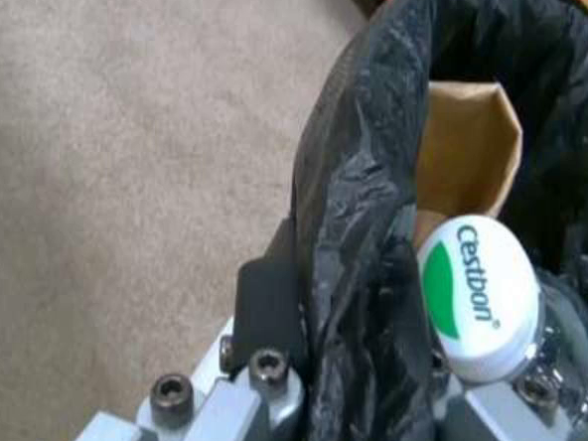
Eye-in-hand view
| camera distance pixel x=135, y=182 minus the brown paper bag seen at x=465, y=147 | 20.1 in |
| pixel x=40, y=63 to the Cestbon bottle cap seen at x=482, y=305 straight line | 28.4 in |
| nearest pick (the Cestbon bottle cap seen at x=482, y=305, pixel x=452, y=100) | the Cestbon bottle cap seen at x=482, y=305 |
| depth reading for pixel x=40, y=63 | 26.8 in |
| sensor-to-pixel x=6, y=10 distance | 27.4 in |
